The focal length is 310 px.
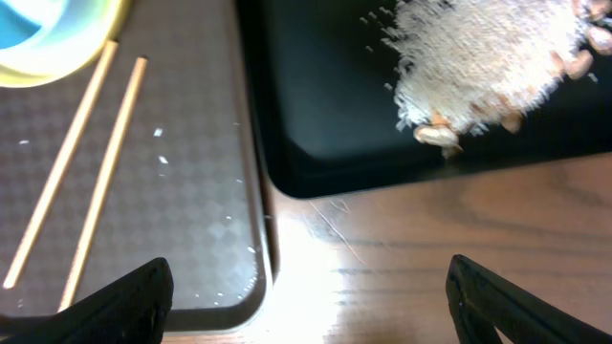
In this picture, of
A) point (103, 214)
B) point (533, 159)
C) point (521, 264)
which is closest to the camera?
point (533, 159)

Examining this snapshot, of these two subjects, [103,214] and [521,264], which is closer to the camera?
[521,264]

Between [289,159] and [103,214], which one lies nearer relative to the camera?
[289,159]

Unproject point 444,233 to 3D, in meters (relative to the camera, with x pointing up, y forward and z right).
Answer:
(-0.048, 0.236, 0.108)

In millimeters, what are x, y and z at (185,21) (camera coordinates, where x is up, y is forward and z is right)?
(114, 235, -90)

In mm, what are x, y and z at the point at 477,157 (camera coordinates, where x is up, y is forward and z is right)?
(10, 218, 123)

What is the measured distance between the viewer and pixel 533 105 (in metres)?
0.212

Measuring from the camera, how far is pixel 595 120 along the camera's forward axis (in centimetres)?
21.1

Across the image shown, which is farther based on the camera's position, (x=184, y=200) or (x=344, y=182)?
(x=184, y=200)

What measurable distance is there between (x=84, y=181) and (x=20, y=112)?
79 mm

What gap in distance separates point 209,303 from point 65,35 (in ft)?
0.765

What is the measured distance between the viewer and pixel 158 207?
25.8 cm

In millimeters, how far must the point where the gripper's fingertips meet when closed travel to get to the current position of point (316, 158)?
149

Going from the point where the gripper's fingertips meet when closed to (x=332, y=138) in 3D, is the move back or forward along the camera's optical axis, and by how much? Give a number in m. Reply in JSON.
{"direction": "forward", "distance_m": 0.139}

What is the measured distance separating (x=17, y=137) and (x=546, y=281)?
44.4cm

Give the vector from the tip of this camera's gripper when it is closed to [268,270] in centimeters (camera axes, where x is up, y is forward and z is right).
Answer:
(-4.4, 14.8, -2.7)

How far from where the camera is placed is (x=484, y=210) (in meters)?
0.231

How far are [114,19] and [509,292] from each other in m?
0.285

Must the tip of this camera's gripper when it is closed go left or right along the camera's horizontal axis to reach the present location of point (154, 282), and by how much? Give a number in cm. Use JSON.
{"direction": "left", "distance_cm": 4.3}

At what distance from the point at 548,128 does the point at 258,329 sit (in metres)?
0.271

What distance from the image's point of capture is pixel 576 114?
211mm

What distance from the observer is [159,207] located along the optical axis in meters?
0.258

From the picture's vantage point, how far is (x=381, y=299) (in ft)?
0.816

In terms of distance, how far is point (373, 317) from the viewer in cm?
25.2

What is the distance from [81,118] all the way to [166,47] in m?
0.095

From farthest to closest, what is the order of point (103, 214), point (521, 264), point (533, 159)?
point (103, 214), point (521, 264), point (533, 159)

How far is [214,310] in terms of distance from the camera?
10.34 inches
